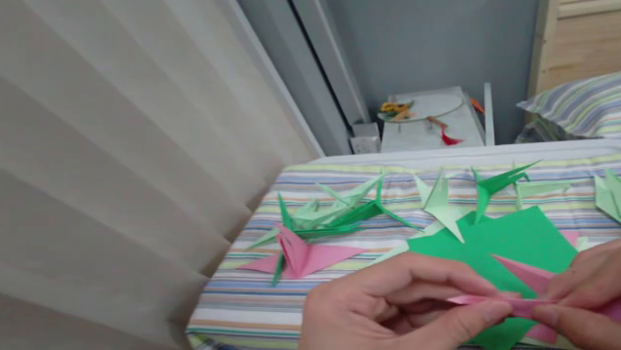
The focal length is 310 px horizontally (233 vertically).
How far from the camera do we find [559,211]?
0.861ft

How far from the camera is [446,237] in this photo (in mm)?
279

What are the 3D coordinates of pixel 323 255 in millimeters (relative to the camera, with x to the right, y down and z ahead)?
(7, 103, 316)

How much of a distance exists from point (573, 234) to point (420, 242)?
0.15m

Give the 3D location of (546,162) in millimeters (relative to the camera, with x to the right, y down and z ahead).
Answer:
(289, -36, 348)

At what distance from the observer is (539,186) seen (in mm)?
281

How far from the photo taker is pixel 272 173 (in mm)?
539

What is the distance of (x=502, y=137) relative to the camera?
3.783ft

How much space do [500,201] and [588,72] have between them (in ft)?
2.74

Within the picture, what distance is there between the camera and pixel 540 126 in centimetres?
85.5

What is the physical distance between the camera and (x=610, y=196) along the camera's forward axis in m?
0.24

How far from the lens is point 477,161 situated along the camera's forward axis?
39.3cm

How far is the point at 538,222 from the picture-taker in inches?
9.83

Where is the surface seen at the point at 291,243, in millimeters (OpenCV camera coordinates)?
(-21, 85, 314)
